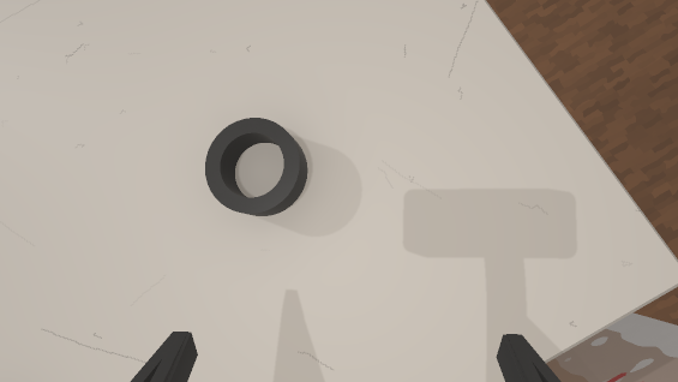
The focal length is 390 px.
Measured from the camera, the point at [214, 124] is 215 millimetres away.
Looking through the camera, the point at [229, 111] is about 215 millimetres away.
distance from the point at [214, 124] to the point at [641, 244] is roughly 222 millimetres
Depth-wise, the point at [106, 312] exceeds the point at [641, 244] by 28 millimetres.
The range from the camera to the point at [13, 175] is 226 millimetres.
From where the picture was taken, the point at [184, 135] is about 217 millimetres away.
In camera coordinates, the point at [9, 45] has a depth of 239 millimetres.
